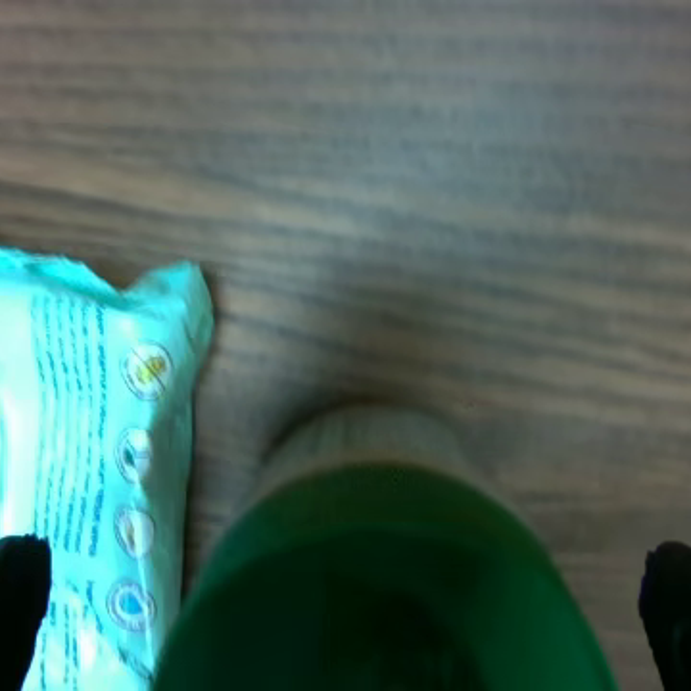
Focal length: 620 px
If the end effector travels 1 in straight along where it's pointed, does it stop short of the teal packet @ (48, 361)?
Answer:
Yep.
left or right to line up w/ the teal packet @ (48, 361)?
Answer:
Left, I think.
